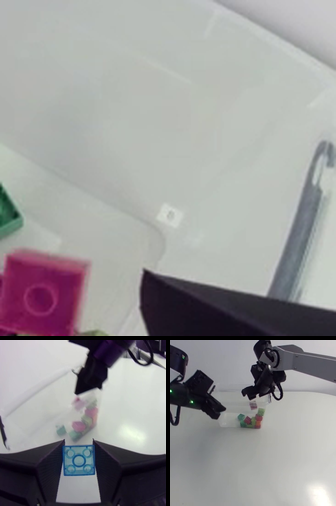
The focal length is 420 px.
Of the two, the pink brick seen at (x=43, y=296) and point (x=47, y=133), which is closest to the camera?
the pink brick seen at (x=43, y=296)
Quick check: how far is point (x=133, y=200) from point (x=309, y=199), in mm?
roughly 159 millimeters
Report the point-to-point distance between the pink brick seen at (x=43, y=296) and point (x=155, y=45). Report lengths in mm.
roughly 124 millimeters
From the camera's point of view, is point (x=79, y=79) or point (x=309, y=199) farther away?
point (x=79, y=79)
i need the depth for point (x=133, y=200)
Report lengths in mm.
roughly 295 millimeters
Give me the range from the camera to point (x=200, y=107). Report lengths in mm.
roughly 210 millimeters
